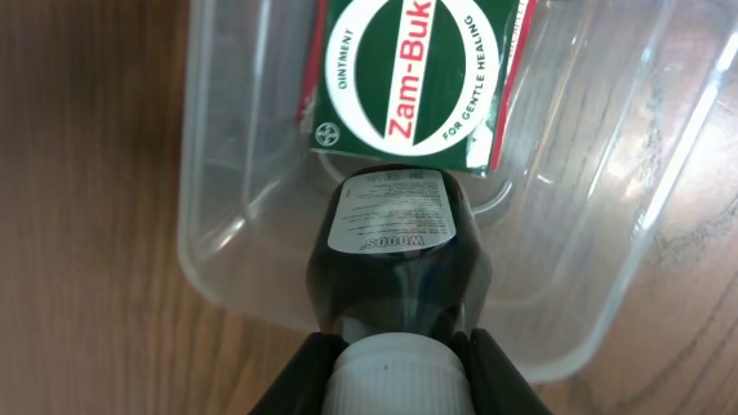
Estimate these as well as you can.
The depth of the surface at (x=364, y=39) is 134 millimeters.
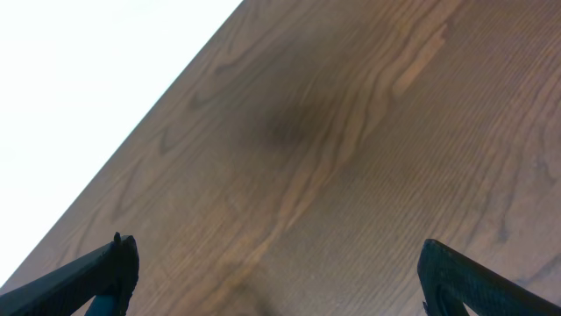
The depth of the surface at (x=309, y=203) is 368 millimeters.
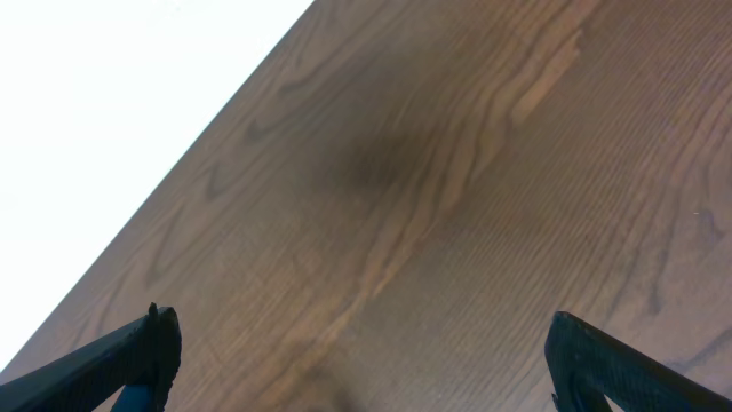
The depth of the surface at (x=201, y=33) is 454 millimeters.
